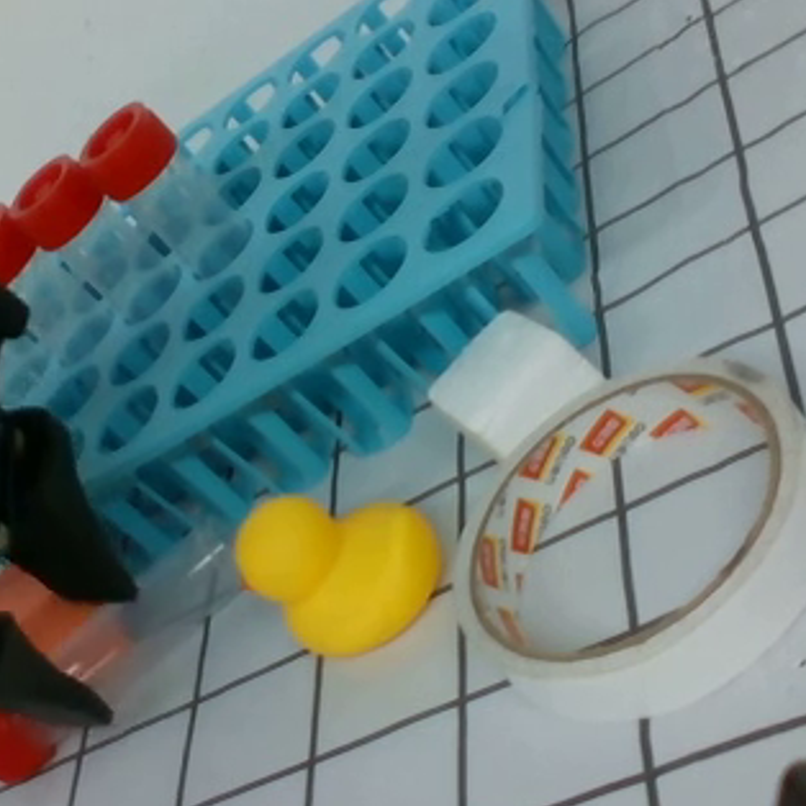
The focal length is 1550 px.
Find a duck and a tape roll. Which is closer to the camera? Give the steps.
Duck: pixel (350, 578), depth ≈ 36.8 cm
Tape roll: pixel (658, 668), depth ≈ 30.8 cm
Depths: 30.8 < 36.8
Closer: tape roll
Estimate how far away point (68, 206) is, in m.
0.464
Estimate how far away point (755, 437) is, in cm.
33.9
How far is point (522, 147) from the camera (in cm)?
40.2
